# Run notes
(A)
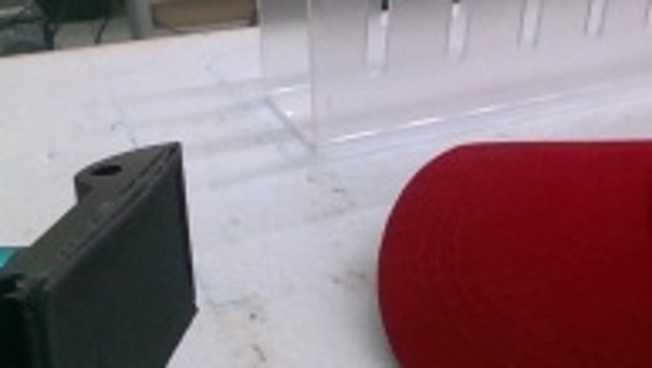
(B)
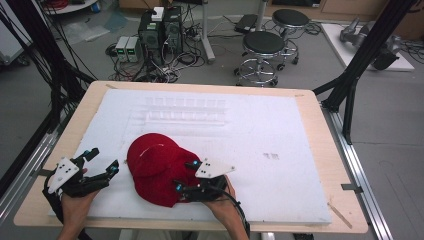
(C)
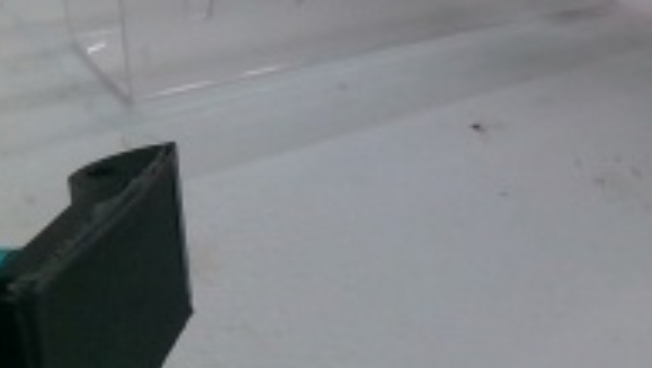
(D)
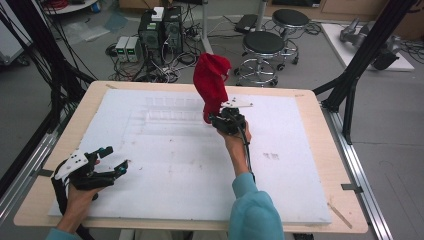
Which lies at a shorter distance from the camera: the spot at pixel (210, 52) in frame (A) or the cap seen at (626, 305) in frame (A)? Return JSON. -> {"value": "cap seen at (626, 305) in frame (A)"}
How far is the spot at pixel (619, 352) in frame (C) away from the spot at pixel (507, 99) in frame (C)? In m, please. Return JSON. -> {"value_m": 0.138}
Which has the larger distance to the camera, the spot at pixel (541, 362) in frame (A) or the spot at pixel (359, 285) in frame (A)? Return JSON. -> {"value": "spot at pixel (359, 285) in frame (A)"}
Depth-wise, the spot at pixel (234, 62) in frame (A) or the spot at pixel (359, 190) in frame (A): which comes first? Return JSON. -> {"value": "spot at pixel (359, 190) in frame (A)"}
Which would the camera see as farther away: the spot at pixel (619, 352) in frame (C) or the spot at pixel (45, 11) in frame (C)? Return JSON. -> {"value": "spot at pixel (45, 11) in frame (C)"}
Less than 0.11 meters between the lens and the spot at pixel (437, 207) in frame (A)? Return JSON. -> {"value": false}
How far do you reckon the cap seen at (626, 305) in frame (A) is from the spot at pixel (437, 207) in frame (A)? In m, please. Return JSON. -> {"value_m": 0.062}
